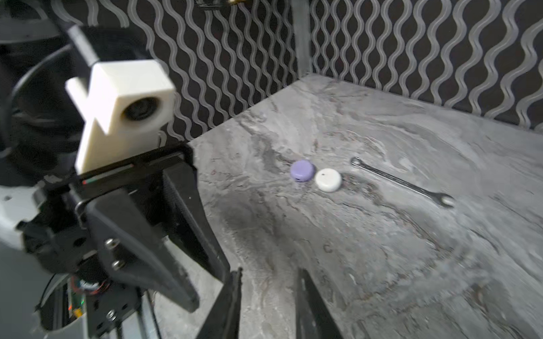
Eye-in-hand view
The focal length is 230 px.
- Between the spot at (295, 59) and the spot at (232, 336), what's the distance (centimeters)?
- 89.8 centimeters
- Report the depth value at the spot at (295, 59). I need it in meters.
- 0.845 meters
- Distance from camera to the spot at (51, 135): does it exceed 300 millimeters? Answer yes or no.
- no
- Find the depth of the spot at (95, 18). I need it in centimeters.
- 44.9 centimeters
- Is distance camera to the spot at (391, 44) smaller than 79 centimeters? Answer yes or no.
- yes
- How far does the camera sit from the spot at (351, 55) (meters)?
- 0.710 meters
